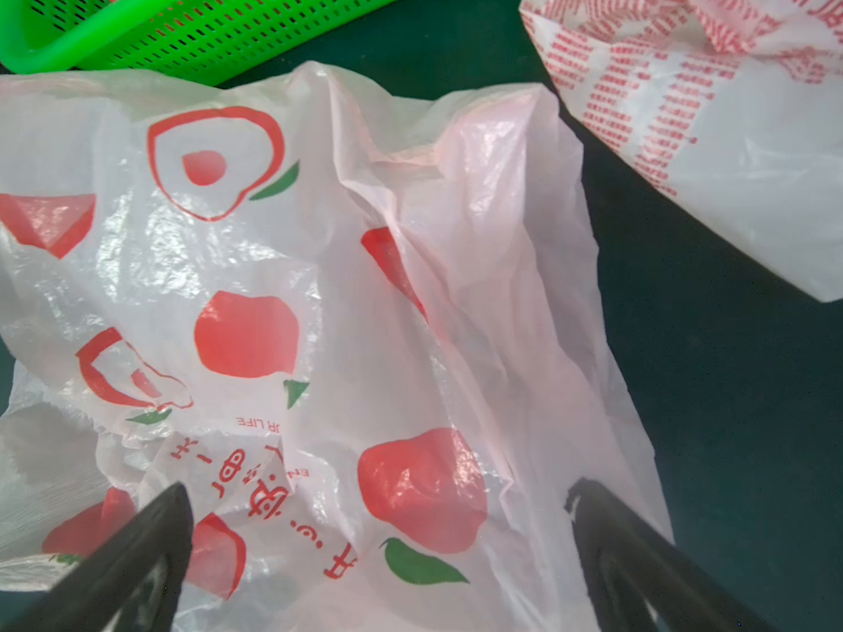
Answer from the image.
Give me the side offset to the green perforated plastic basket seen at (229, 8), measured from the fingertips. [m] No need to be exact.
Left 0.09 meters.
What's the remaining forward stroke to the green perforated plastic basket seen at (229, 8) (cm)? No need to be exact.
22 centimeters.
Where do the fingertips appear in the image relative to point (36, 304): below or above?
Below.
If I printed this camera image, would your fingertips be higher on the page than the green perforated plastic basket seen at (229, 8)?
No.
